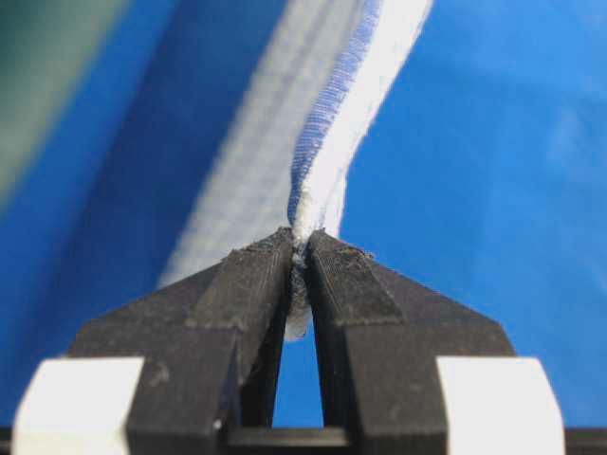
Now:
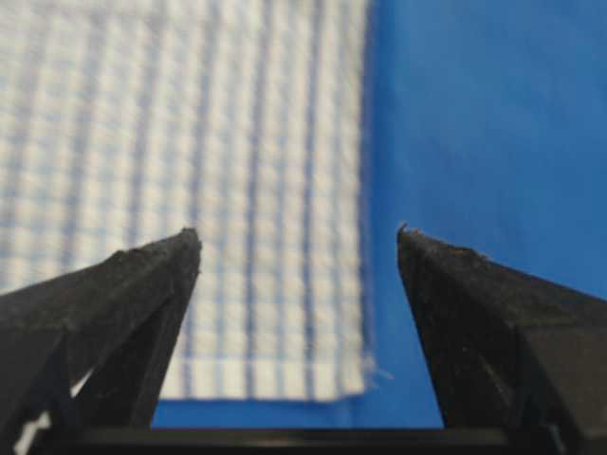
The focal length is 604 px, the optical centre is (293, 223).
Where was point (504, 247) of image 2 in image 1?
out of view
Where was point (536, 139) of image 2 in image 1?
out of view
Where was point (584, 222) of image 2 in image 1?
out of view
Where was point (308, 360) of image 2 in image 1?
out of view
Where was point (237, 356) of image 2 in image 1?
out of view
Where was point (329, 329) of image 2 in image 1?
out of view
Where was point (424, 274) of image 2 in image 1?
on the gripper
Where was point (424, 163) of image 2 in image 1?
out of view
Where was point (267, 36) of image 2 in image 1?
out of view
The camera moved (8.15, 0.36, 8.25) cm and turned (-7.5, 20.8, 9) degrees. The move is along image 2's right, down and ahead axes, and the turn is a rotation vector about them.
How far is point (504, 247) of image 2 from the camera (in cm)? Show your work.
In image 1: out of view, so can't triangulate
Estimated depth ≈ 29.8 cm
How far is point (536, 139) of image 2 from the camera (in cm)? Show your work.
In image 1: out of view, so can't triangulate
Estimated depth ≈ 32.0 cm
